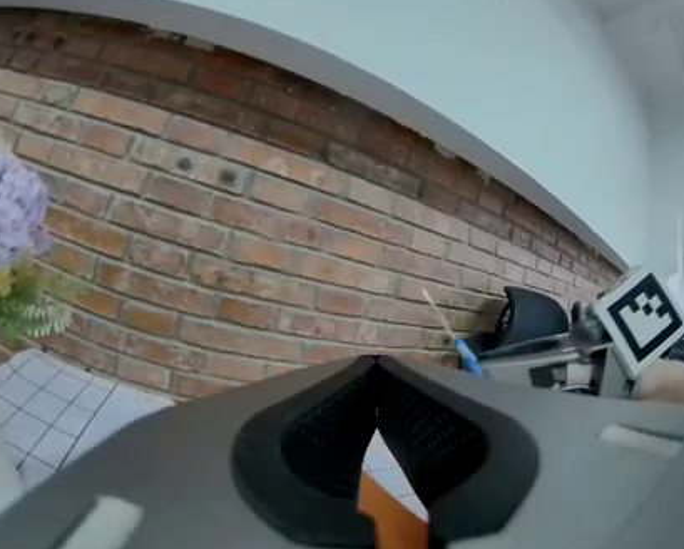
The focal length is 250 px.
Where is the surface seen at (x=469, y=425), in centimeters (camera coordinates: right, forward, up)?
(3.2, 5.9, -4.2)

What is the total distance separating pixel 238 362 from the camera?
1.605 ft

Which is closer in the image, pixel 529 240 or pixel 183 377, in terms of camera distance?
pixel 183 377

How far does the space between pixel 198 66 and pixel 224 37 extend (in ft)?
0.31

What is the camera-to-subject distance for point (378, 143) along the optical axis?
0.49 metres

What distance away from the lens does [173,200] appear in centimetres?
40.4

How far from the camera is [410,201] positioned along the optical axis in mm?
540

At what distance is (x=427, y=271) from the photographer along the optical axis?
0.58 m

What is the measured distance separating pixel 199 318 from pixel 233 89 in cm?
43.7

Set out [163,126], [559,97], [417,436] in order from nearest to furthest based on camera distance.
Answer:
1. [417,436]
2. [163,126]
3. [559,97]

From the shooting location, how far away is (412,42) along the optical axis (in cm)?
33.3

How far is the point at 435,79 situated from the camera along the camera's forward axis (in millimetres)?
361

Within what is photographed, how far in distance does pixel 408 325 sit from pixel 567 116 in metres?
0.83

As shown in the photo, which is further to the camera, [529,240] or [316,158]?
[529,240]

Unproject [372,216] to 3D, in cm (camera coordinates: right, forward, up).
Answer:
(6.3, 52.0, 12.2)

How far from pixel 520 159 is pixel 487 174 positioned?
0.462 feet

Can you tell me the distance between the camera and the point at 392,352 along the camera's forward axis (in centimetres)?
59.2
